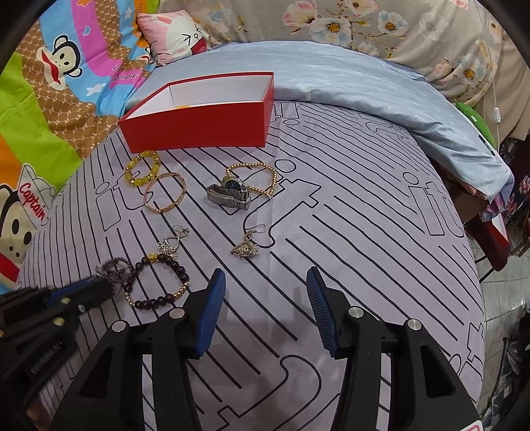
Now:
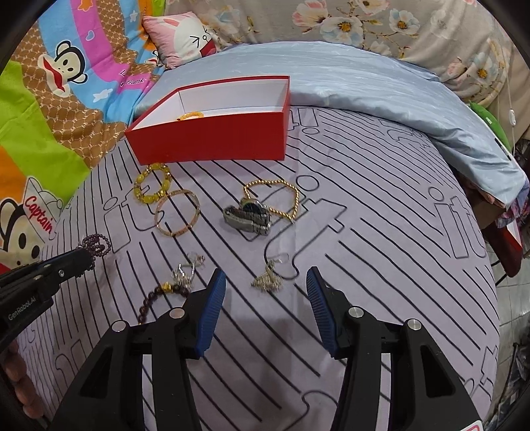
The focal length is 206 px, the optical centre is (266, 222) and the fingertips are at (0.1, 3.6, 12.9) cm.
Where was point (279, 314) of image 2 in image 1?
[257, 280]
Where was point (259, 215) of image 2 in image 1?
[239, 190]
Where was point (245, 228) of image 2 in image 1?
[226, 204]
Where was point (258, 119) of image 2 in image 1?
[241, 109]
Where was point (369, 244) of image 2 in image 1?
[342, 218]
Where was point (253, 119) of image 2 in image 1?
[237, 109]
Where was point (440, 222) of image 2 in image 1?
[414, 202]
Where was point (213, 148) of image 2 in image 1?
[200, 136]
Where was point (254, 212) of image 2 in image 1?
[234, 188]
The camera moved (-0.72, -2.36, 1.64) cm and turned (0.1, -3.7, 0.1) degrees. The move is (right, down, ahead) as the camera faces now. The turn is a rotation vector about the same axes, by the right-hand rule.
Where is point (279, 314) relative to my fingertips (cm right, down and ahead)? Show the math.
Same point in image 1: (257, 280)
Lens distortion: too large to triangulate
Depth: about 14.4 cm
Right of the camera: about 1.0 cm
Down from the camera: about 6.9 cm
From the fingertips = (right, down, depth) - fingertips = (1.0, 6.9, 14.4) - (0.1, 3.6, 12.9) = (0.9, 3.3, 1.5) cm
Between the fingers? no
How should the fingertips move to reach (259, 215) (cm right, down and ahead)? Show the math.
Same point in image 1: (239, 190)
Lens distortion: small
Without the rotation = (239, 190) rotated by (-0.1, 3.7, -0.1) degrees = (252, 191)
Parallax in y = 191 - 215 = -24 px
Pixels from centre = 191 - 222 = -31 px
Depth = (focal length * move down - pixels from centre * move ahead) / parallax = (206 * (-2.36) - (-31) * 1.64) / (-24) = (-486.16 - (-50.84)) / (-24) = -435.32 / (-24) = 18.1 cm
Right of the camera = (x - centre x) * depth / focal length = (259 - 266) * 18.1 / 206 = -0.6 cm
Down from the camera = (y - centre y) * depth / focal length = (215 - 222) * 18.1 / 206 = -0.6 cm
From the fingertips = (right, down, depth) - fingertips = (-0.6, -0.6, 18.1) - (0.1, 3.6, 12.9) = (-0.7, -4.2, 5.2) cm
Between the fingers? no
